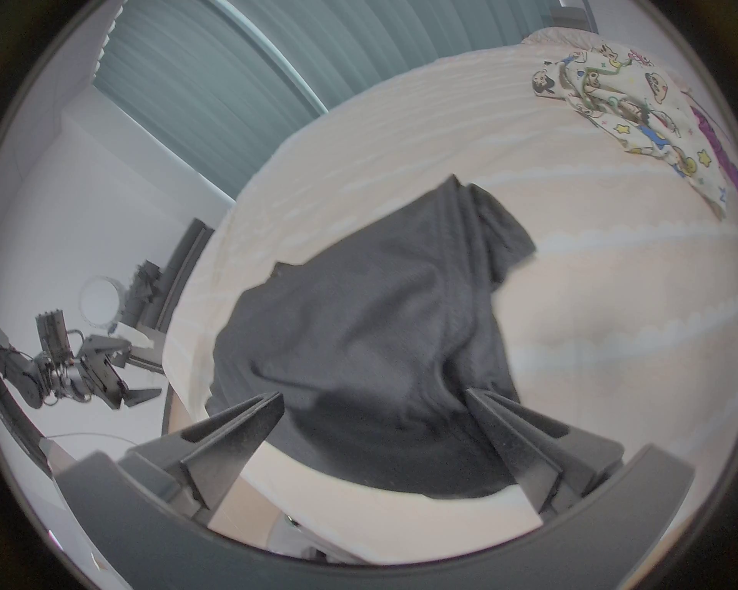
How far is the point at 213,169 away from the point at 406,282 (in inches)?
99.76

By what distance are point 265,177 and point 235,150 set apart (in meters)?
1.350

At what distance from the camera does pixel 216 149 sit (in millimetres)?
1319

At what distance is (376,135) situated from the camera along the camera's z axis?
0.316 m

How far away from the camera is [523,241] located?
0.100 meters

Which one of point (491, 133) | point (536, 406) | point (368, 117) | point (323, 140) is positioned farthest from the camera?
point (323, 140)

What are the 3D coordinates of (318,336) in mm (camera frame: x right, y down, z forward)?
(-33, 27, 129)

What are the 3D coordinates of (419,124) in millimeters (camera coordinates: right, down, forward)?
(86, -285, 262)

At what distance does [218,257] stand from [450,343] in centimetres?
62.2

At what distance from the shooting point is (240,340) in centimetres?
17.5

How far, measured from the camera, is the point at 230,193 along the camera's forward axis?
185.9 cm

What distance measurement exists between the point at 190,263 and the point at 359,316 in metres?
2.273

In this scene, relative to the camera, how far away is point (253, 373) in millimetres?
144

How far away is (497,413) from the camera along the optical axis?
0.205 ft

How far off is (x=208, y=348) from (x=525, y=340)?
42.5 centimetres

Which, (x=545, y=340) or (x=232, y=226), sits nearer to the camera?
(x=545, y=340)

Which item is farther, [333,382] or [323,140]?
[323,140]

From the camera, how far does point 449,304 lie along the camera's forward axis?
0.102 m

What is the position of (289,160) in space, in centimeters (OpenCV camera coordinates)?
(-28.5, -48.5, 60.4)

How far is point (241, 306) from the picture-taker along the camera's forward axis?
21.0 cm

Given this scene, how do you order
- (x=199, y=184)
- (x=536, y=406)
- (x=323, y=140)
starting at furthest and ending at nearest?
1. (x=199, y=184)
2. (x=323, y=140)
3. (x=536, y=406)

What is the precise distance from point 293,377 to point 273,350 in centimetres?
3.3

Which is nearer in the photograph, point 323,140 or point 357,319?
point 357,319
